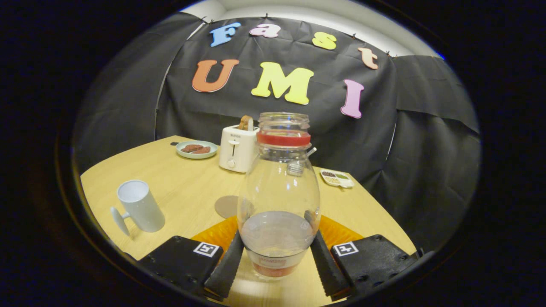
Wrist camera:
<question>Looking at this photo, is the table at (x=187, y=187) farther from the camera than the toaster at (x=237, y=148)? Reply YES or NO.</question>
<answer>NO</answer>
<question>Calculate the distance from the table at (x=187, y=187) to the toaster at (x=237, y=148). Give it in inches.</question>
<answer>That's roughly 8.7 inches.</answer>
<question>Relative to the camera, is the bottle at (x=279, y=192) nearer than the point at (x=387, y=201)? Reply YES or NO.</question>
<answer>YES</answer>
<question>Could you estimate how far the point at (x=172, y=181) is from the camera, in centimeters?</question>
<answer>It's 33.9 centimeters away.</answer>
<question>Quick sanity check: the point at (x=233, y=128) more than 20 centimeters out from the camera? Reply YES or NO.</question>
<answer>YES</answer>
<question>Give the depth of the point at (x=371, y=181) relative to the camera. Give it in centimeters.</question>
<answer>The camera is 86.5 centimeters from the point at (x=371, y=181).</answer>
